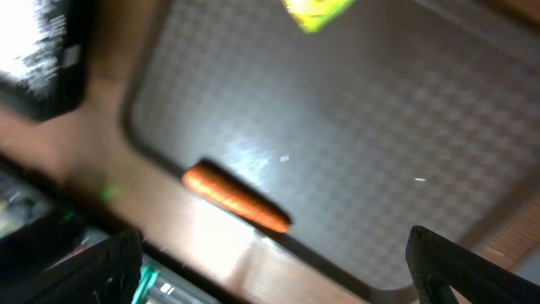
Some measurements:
* **L/R offset from the fingertips to the carrot at <205, 178>:** 7 centimeters to the left
* **the carrot at <205, 178> forward separation from the jaw tips along the tool axis:** 20 centimeters
